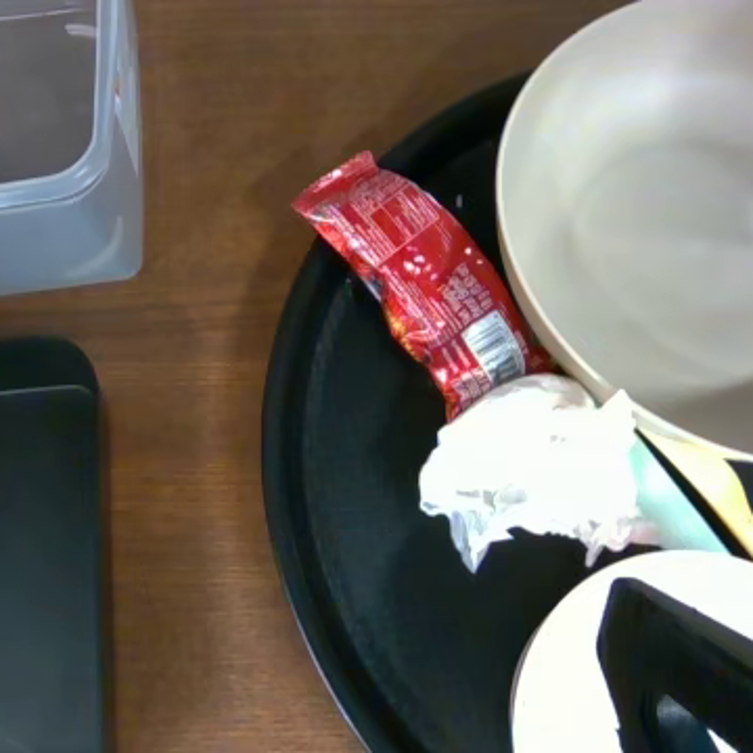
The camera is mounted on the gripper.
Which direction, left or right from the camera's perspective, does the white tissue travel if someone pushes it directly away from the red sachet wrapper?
right
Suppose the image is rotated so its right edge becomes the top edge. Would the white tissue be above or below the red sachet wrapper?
above
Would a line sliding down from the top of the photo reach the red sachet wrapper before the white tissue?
yes
